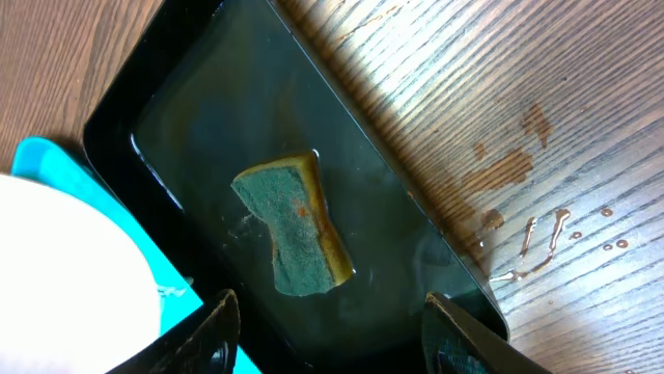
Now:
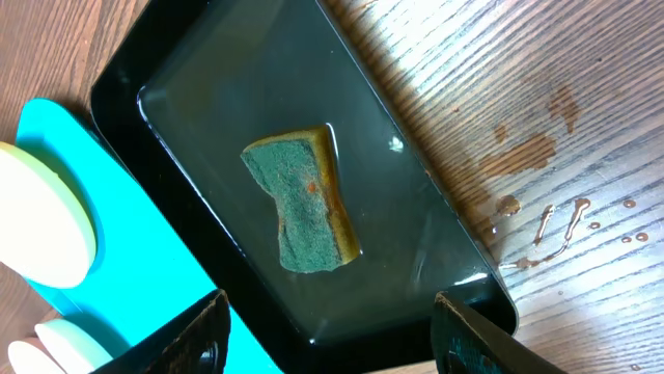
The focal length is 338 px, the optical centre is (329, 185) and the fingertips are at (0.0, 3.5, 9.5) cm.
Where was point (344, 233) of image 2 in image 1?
[336, 254]
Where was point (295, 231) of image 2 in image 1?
[287, 255]
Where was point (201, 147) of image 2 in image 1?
[193, 177]
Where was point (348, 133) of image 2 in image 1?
[333, 158]
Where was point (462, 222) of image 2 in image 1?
[447, 239]
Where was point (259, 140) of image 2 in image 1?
[249, 169]
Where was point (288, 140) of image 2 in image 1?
[276, 168]
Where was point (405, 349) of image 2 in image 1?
[402, 367]
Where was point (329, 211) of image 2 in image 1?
[319, 234]
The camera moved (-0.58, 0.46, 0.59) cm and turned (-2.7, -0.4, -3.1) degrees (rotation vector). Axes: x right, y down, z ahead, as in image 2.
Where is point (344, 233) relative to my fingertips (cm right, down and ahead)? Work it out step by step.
Same point in image 1: (336, 254)
Lens distortion: small
Without the rotation = (336, 254) rotated by (2.7, 0.4, 3.1) degrees = (335, 238)
Parallax in x = 335 - 344 = -9 px, too small to triangulate
Depth by eye ~ 22.5 cm
Right of the camera = (x - centre x) * depth / focal length = (344 - 329) * 22.5 / 338 = 1.0 cm
Down from the camera = (y - centre y) * depth / focal length = (233 - 185) * 22.5 / 338 = 3.2 cm
From the fingertips = (right, down, depth) - fingertips = (1.0, 3.2, 22.5) - (0.0, 3.5, 9.5) = (1.0, -0.3, 13.0) cm
Between the fingers? no
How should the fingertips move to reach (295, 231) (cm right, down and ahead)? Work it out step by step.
Same point in image 1: (287, 255)
Lens distortion: small
Without the rotation = (287, 255) rotated by (2.7, 0.4, 3.1) degrees = (286, 236)
Parallax in x = 286 - 295 = -9 px, too small to triangulate
Depth by eye ~ 22.6 cm
Right of the camera = (x - centre x) * depth / focal length = (295 - 329) * 22.6 / 338 = -2.3 cm
Down from the camera = (y - centre y) * depth / focal length = (231 - 185) * 22.6 / 338 = 3.1 cm
From the fingertips = (right, down, depth) - fingertips = (-2.3, 3.1, 22.6) - (0.0, 3.5, 9.5) = (-2.3, -0.4, 13.1) cm
Between the fingers? no
